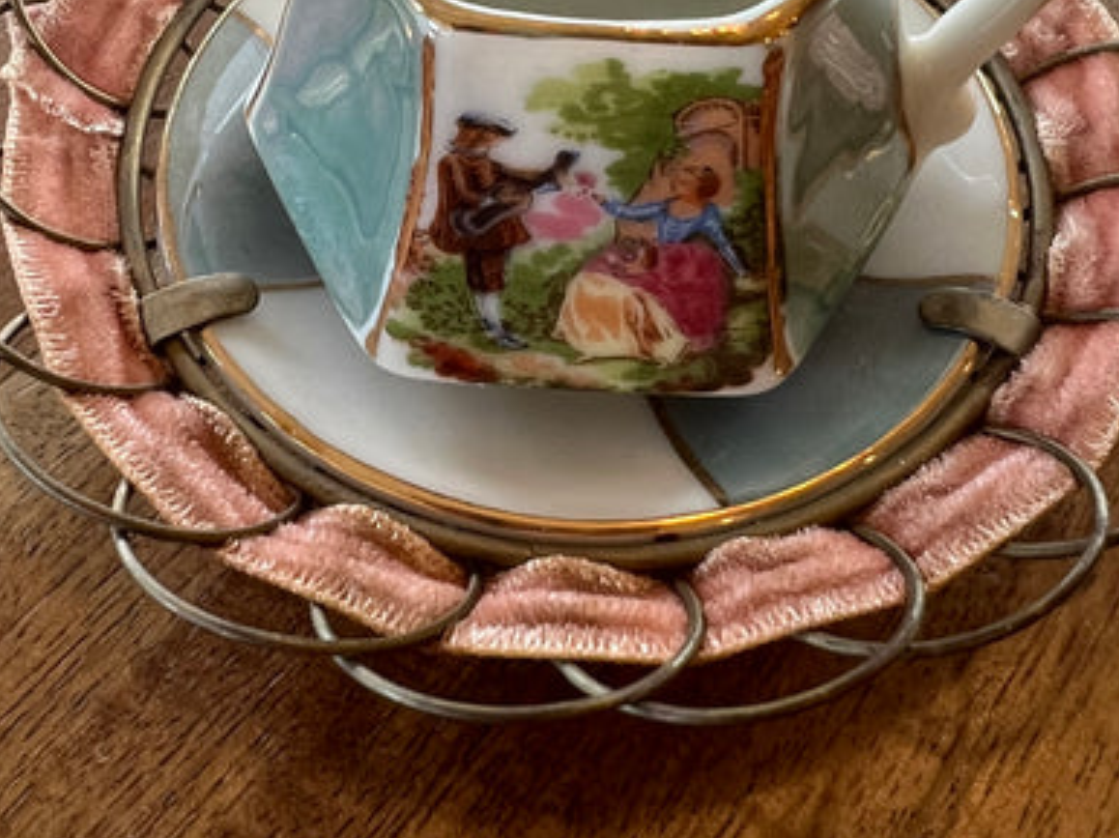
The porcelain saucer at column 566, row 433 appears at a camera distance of 25.0 centimeters.
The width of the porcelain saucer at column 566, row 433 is 7.1 centimeters.
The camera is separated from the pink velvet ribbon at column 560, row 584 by 23.6 centimeters.
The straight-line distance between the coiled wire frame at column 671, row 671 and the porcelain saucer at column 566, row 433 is 3.2 centimeters.
